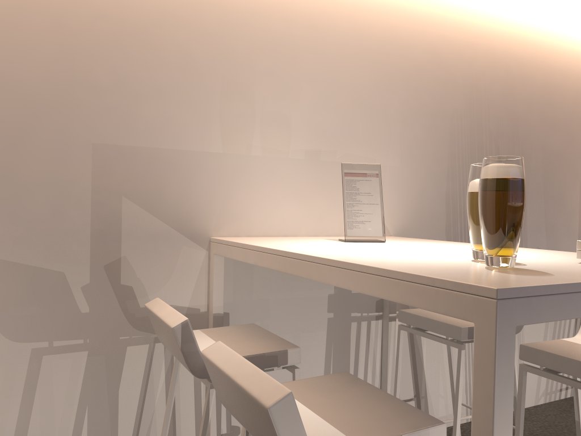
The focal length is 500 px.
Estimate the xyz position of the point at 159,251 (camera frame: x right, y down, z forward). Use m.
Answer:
(-0.54, 0.14, 2.08)

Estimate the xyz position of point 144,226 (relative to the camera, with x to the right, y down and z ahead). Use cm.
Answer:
(-60, 4, 205)

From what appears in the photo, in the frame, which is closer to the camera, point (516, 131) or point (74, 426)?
point (74, 426)

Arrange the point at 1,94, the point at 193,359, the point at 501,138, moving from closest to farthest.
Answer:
the point at 193,359 < the point at 1,94 < the point at 501,138

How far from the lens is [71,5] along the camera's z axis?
6.24 ft

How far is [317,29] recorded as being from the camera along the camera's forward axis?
2.40m

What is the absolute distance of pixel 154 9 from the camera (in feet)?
6.71

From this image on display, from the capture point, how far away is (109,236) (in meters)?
1.99

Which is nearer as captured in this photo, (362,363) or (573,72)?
(362,363)

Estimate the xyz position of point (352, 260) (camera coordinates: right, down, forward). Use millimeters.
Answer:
(159, 109, 1296)

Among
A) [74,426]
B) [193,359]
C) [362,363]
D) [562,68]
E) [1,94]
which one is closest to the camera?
[193,359]

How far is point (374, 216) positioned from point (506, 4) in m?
1.83

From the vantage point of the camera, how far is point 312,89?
2401 mm

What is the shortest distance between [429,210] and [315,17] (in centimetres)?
118

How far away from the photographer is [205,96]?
215cm

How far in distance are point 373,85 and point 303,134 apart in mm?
493

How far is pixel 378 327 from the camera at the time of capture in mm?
2621

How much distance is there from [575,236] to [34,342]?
3.25 metres

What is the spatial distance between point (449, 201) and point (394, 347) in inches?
34.3

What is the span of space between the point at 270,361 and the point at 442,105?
1.82 meters

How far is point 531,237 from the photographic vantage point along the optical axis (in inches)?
125

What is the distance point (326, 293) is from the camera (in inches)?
97.0

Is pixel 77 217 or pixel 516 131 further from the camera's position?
pixel 516 131
